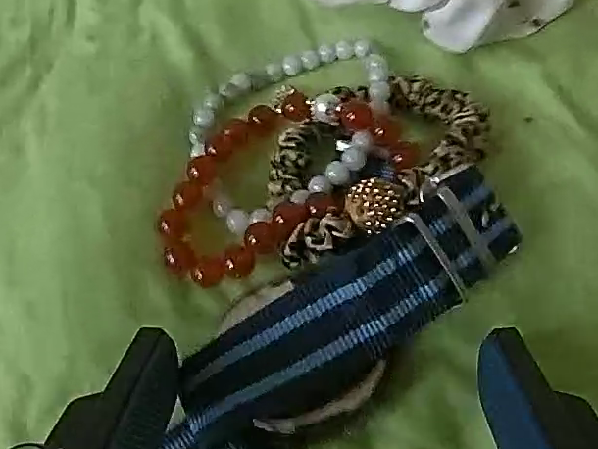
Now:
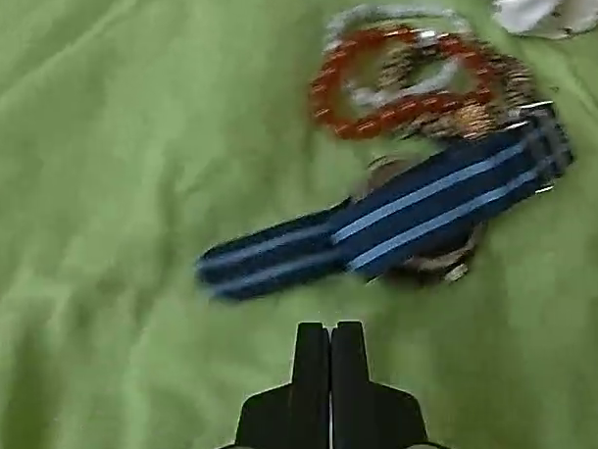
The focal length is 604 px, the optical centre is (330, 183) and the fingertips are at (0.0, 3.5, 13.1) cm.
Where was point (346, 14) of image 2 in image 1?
[218, 94]
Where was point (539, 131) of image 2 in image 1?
[445, 220]
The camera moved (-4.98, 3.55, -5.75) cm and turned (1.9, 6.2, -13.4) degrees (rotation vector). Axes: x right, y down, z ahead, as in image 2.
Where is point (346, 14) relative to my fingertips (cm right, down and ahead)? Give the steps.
In image 1: (218, 94)
Lens distortion: small
Without the rotation = (218, 94) rotated by (-1.9, -6.2, 13.4) degrees = (172, 81)
Disparity in x = 172 - 346 = -174 px
Pixels from centre = 172 - 330 = -158 px
Depth = (focal length * move right - pixels from centre * move ahead) / disparity = (604 * (-4.98) - (-158) * (-5.75)) / (-174) = (-3007.92 - 908.5) / (-174) = -3916.42 / (-174) = 22.5 cm
Right of the camera ~ 0.6 cm
Down from the camera ~ -6.5 cm
From the fingertips = (right, down, depth) - fingertips = (0.6, -6.5, 22.5) - (0.0, 3.5, 13.1) = (0.6, -10.0, 9.4) cm
If I closed now, would that point be between the fingertips? no
